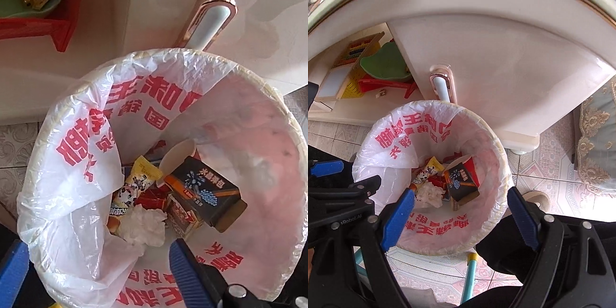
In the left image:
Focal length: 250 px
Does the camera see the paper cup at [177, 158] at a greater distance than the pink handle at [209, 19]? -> Yes
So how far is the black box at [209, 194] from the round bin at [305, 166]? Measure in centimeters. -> 11.5cm
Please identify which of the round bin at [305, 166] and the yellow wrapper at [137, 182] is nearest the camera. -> The round bin
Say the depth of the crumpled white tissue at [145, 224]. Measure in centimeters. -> 31.3cm
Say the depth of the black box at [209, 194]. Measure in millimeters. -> 272mm
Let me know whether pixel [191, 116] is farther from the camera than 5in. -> Yes
